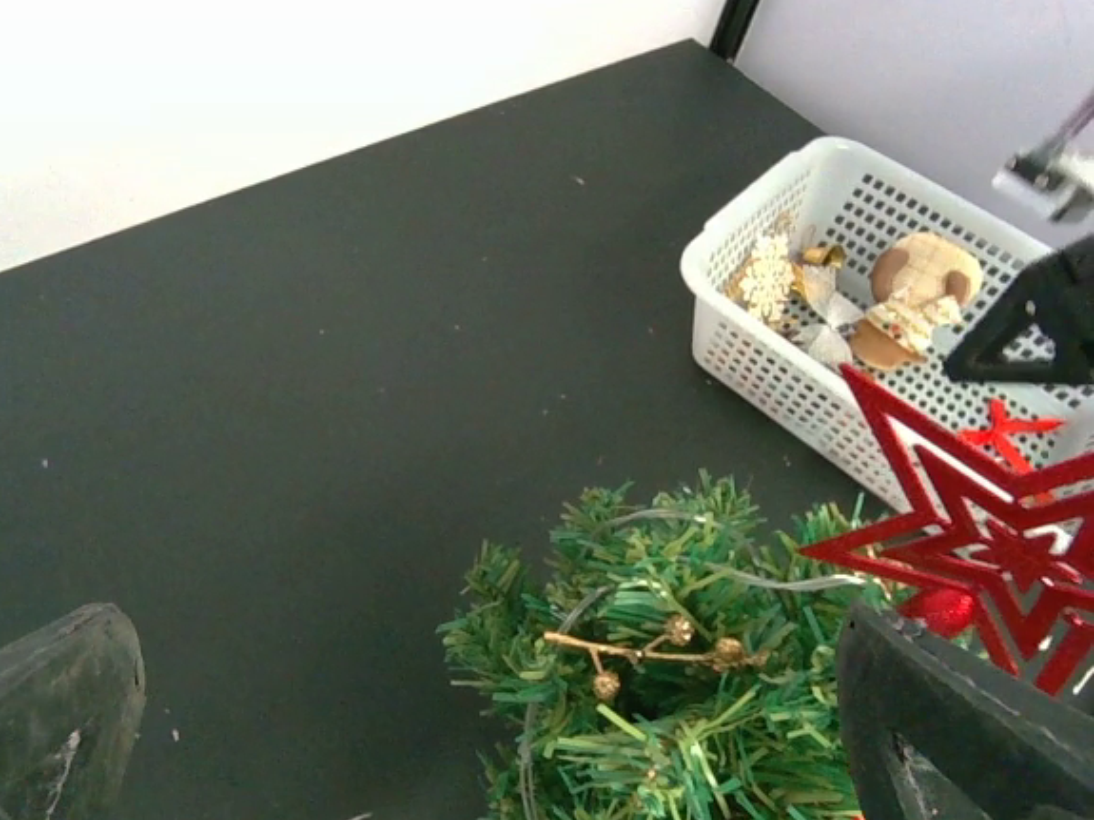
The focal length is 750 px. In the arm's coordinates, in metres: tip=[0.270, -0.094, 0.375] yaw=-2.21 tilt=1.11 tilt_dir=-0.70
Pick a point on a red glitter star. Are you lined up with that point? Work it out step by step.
Red glitter star: at (927, 541)
Spot straight below the gripper: below the picture
Offset right in the picture: about 0.095 m
Offset up in the picture: about 0.037 m
Picture right, in the arm's axes = (cos(yaw), sin(yaw)) = (cos(-2.21), sin(-2.21)) = (-0.597, -0.803)
Picture up, in the arm's axes = (-sin(yaw), cos(yaw)) = (0.803, -0.597)
Move = offset right * picture right + offset up * picture up = 0.095 * (-0.597, -0.803) + 0.037 * (0.803, -0.597) = (-0.027, -0.098) m
Target = tip + move = (0.270, -0.094) + (-0.027, -0.098) = (0.243, -0.192) m
Length of the move = sqrt((-0.027)^2 + (-0.098)^2) = 0.102 m
Lined up (within 0.02 m)? 0.102 >= 0.02, so no
